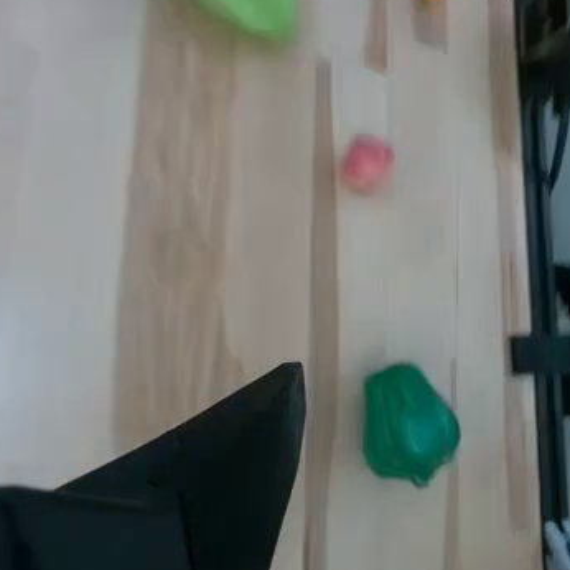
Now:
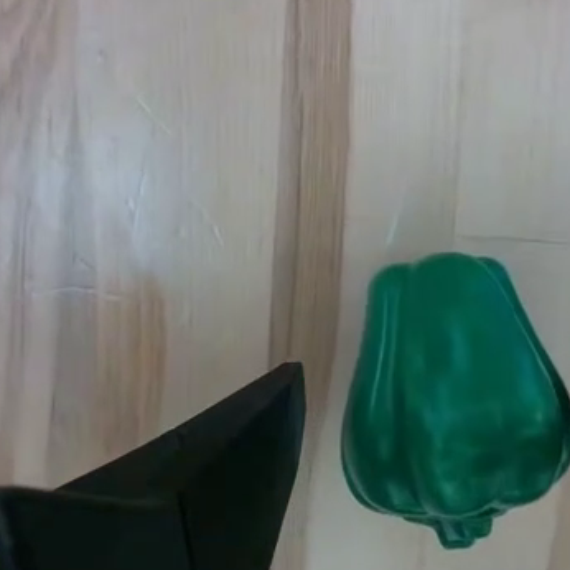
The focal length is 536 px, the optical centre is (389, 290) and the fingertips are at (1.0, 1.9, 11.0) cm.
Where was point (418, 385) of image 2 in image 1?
[397, 416]
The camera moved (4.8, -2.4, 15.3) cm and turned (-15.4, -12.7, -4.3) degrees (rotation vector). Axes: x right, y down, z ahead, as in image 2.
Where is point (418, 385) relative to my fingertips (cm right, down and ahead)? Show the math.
In image 1: (397, 416)
Lens distortion: small
Without the rotation = (397, 416) rotated by (15.4, 12.7, 4.3) degrees = (513, 275)
Parallax in y = 275 − 385 = -110 px
Pixels from centre = 275 − 290 = -15 px
Depth = (focal length × move down − pixels from centre × move ahead) / parallax = (536 × (-2.4) − (-15) × 15.3) / (-110) = (-1286.4 − (-229.5)) / (-110) = -1056.9 / (-110) = 9.6 cm
Right of the camera = (x − centre x) × depth / focal length = (418 − 389) × 9.6 / 536 = 0.5 cm
Down from the camera = (y − centre y) × depth / focal length = (385 − 290) × 9.6 / 536 = 1.7 cm
From the fingertips = (right, down, depth) − fingertips = (0.5, 1.7, 9.6) − (1.0, 1.9, 11.0) = (-0.5, -0.2, -1.4) cm
Between the fingers? yes
